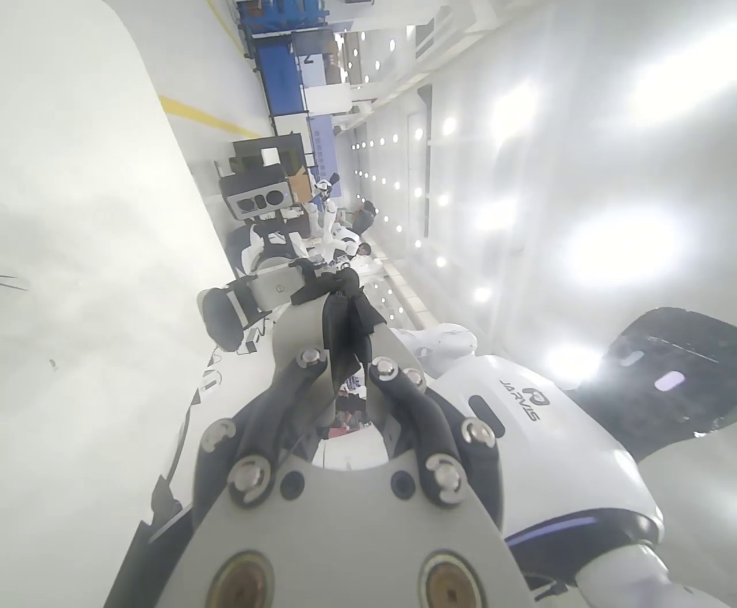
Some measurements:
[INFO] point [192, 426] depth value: 1.51 metres
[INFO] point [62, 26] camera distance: 0.34 metres
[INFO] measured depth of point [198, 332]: 0.52 metres
